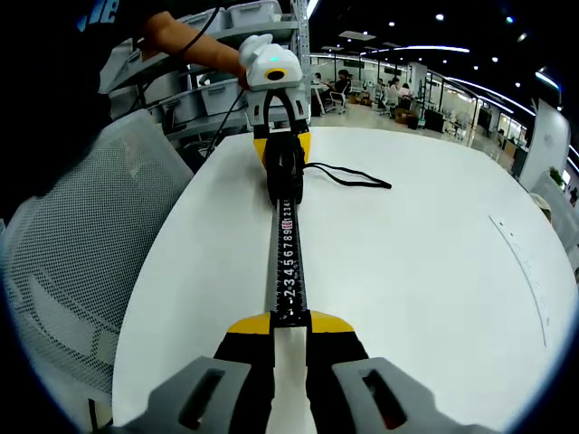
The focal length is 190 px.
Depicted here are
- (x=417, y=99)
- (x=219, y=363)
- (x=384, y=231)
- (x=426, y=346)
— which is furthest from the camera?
(x=417, y=99)

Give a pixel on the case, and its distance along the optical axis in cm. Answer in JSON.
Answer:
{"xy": [285, 172], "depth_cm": 21.4}

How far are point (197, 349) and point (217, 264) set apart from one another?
3.64 inches

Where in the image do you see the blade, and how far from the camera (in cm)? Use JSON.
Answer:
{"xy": [288, 258], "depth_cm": 16.4}

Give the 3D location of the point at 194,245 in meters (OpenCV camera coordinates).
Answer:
(-0.118, 0.026, 0.210)

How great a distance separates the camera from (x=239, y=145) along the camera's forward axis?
45.2 cm

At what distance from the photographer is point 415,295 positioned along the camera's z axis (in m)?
0.15

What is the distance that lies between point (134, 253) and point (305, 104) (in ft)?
1.11

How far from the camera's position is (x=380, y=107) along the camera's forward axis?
3957mm

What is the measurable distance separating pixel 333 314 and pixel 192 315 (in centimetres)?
12.8

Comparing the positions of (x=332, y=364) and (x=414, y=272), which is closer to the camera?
(x=332, y=364)

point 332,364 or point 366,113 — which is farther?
point 366,113

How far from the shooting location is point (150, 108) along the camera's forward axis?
92.3 centimetres

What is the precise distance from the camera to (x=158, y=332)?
0.13m

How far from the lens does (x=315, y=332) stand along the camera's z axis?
79 mm

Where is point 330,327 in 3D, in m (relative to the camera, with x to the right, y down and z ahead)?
(0.018, 0.050, 0.082)

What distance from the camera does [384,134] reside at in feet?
1.62

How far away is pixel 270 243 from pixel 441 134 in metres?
5.29

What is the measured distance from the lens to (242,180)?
313mm
